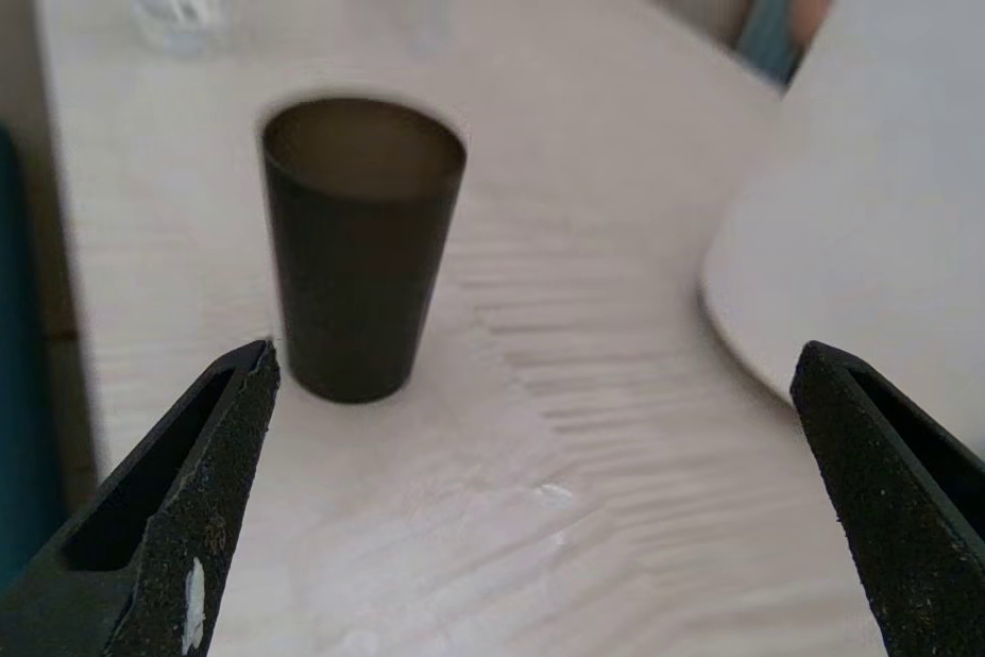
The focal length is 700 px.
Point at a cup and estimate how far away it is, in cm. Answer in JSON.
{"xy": [362, 246], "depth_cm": 25.0}
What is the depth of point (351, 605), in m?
0.249
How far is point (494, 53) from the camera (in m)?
0.636
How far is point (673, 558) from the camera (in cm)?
28.8
